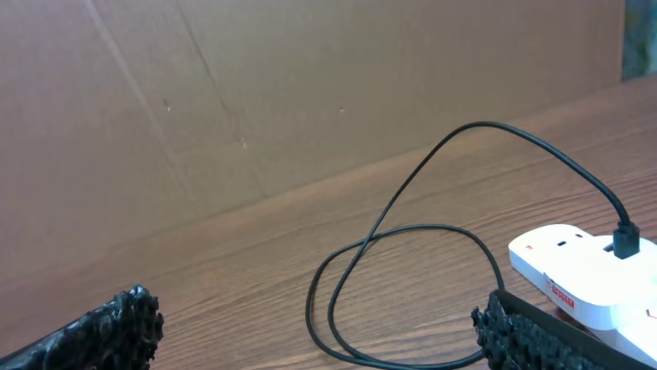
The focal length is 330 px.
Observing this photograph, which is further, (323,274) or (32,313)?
(32,313)

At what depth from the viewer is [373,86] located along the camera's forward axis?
0.573 meters

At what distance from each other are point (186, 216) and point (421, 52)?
0.543 m

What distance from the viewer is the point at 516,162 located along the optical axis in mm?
459

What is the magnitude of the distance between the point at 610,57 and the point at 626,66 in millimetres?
35

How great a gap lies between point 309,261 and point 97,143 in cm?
48.8

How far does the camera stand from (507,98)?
576 millimetres

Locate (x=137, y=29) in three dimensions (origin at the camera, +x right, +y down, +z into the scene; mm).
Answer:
(-311, -253, 544)

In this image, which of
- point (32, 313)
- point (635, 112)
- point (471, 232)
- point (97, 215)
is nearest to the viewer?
point (471, 232)

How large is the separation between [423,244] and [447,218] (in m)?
0.053

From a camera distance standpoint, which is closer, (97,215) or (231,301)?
(231,301)

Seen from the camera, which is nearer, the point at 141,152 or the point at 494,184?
the point at 494,184

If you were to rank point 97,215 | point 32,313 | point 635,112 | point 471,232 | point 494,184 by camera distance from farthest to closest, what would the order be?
point 97,215 → point 32,313 → point 635,112 → point 494,184 → point 471,232

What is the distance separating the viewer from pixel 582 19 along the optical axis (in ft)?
1.718

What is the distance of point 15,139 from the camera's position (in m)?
0.621

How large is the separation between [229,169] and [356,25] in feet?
1.125

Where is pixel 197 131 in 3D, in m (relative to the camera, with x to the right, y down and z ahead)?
(-0.235, -0.096, 0.611)

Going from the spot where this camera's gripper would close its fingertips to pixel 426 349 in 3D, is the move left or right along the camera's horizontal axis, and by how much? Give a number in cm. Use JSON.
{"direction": "right", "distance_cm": 8.2}

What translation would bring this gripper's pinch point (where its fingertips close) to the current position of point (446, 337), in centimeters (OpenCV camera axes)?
(9.9, 9.2, 17.8)

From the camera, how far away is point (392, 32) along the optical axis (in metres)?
0.538

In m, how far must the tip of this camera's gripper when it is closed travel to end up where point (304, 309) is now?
0.280

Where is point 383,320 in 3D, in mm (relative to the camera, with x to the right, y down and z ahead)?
(54, 127, 309)

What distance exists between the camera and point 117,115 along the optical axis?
60.1 cm

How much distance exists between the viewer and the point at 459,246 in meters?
0.359

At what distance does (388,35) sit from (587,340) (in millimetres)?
549

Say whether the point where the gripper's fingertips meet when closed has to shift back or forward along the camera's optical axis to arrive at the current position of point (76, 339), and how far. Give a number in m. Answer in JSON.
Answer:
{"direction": "back", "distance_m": 0.030}

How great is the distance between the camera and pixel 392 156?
0.616 metres
